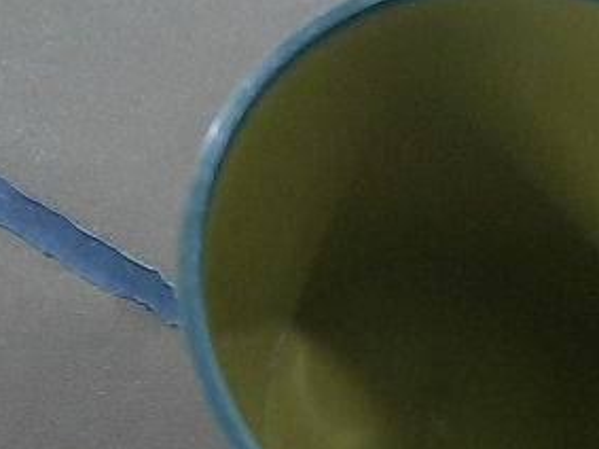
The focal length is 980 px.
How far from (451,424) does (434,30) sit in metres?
0.091

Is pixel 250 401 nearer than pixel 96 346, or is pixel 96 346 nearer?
pixel 250 401

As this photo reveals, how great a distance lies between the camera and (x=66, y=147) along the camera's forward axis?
0.230 meters

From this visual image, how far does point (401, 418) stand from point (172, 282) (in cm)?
5.8

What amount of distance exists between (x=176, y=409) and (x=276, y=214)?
0.065 metres

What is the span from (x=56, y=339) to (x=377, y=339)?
6.7 centimetres

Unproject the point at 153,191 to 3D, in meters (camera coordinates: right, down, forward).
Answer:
(-0.032, -0.007, 0.225)

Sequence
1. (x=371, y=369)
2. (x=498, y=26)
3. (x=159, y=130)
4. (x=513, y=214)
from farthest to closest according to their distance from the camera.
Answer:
(x=159, y=130), (x=371, y=369), (x=513, y=214), (x=498, y=26)

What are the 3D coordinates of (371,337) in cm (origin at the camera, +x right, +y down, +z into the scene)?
(1.5, 2.4, 20.6)

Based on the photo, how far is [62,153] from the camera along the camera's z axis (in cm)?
22.9

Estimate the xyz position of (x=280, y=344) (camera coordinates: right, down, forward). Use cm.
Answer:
(-0.4, 2.5, 20.5)

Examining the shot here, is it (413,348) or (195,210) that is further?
(413,348)

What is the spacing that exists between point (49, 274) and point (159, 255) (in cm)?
2.3

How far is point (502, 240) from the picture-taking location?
19.1 centimetres

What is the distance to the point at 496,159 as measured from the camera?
0.169 metres

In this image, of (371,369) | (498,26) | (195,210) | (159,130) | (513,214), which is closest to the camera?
(195,210)

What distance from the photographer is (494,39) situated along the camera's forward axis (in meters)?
0.141

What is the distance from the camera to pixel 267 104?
5.03 inches

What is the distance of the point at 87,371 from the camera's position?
0.208 meters

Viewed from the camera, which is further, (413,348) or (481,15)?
(413,348)

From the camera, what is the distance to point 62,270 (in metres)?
0.218

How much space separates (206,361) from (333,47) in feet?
0.153

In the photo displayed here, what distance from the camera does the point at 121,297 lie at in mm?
215
